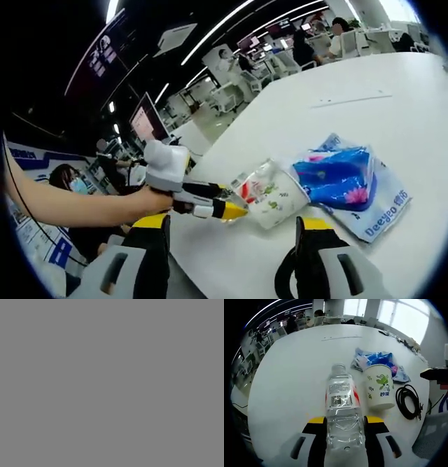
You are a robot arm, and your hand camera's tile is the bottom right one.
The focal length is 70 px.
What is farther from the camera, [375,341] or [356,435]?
[375,341]

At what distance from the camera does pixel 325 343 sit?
310 mm

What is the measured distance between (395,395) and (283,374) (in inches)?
14.17

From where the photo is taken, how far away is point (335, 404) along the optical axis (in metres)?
0.095

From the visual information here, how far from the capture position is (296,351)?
0.868 ft

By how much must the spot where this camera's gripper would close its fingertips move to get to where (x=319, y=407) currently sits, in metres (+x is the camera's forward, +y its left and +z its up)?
(0.018, 0.047, 0.004)

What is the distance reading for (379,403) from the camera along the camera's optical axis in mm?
110

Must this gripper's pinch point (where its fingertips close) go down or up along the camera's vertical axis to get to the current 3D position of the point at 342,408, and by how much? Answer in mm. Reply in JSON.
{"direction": "up", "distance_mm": 21}

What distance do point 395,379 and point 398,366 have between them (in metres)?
0.100

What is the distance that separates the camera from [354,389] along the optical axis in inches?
4.42

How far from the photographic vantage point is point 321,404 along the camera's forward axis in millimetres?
147

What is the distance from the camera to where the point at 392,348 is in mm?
401

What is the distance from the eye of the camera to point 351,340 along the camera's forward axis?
0.363 meters

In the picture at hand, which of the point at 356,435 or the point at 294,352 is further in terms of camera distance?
the point at 294,352

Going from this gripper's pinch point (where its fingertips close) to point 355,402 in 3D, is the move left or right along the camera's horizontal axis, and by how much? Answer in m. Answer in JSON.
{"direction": "right", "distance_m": 0.020}

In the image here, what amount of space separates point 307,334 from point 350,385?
0.586m

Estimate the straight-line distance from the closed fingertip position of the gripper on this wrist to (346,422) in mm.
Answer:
36

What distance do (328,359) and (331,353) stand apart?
3.9cm

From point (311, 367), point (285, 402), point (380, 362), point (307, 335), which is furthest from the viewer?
point (307, 335)

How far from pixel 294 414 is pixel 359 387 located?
166 millimetres

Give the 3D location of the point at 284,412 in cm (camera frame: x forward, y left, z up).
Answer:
(12.3, 13.6, -6.3)

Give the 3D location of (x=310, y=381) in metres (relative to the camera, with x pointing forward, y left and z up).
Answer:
(0.180, 0.085, 0.012)

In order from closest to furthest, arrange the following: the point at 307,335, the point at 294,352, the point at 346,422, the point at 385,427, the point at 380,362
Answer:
the point at 385,427
the point at 346,422
the point at 380,362
the point at 294,352
the point at 307,335

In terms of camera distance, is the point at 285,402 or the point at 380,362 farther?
the point at 380,362

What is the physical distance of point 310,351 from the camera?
10.44 inches

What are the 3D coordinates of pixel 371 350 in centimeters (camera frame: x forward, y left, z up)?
(31.4, -13.6, 17.3)

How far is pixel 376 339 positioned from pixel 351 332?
0.204m
